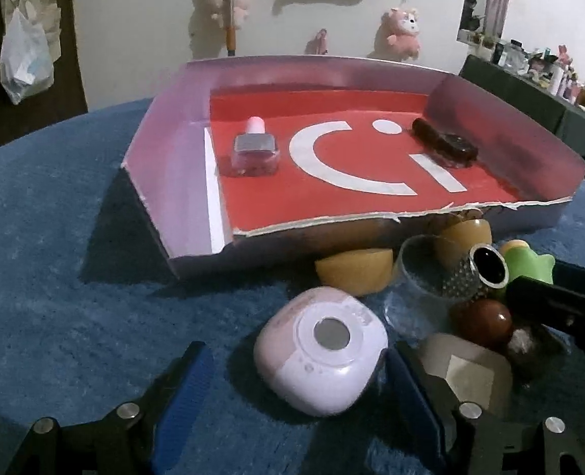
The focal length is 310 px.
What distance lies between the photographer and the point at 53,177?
0.23m

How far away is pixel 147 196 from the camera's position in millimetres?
121

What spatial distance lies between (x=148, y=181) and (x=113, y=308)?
6.5 cm

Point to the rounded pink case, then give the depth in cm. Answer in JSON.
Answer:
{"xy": [322, 354], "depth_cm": 9.7}

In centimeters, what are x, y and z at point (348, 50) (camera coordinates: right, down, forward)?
(24.0, -83.9, 120.7)

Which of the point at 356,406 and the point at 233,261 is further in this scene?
the point at 233,261

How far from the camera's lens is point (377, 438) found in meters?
0.10

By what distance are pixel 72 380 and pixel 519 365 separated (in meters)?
0.20

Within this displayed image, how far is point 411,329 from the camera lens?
0.438 feet

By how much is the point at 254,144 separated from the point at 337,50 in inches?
49.68

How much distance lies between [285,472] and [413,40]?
1.48 metres

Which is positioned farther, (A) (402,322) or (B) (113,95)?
(B) (113,95)

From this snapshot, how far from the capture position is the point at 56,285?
14.3 centimetres

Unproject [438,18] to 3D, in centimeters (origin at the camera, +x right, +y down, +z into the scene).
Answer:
(67.1, -105.7, 110.2)

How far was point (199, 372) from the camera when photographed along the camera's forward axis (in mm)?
93

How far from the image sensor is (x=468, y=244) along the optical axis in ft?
0.48

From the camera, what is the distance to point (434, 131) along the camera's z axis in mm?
276

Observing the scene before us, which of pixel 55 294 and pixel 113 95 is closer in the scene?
pixel 55 294
